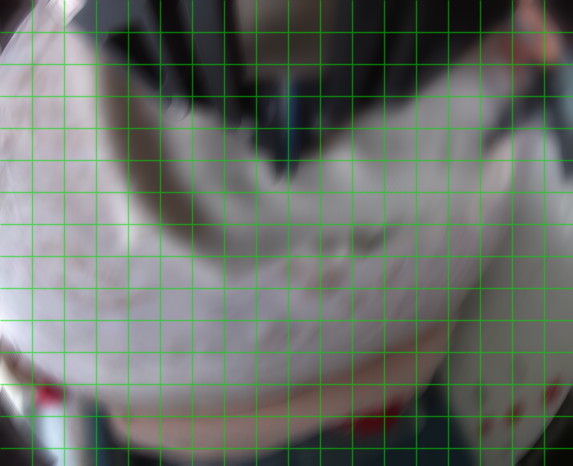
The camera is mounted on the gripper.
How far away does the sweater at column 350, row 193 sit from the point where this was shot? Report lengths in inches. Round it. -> About 7 in.
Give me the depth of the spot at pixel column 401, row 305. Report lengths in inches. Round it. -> About 16 in.
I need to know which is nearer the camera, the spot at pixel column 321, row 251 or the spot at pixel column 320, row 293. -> The spot at pixel column 321, row 251.
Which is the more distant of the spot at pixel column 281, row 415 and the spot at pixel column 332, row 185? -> The spot at pixel column 281, row 415.
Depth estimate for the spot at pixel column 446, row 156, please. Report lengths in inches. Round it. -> About 7 in.
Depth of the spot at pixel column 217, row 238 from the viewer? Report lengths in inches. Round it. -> About 6 in.
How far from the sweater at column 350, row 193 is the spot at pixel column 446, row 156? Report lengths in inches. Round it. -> About 5 in.
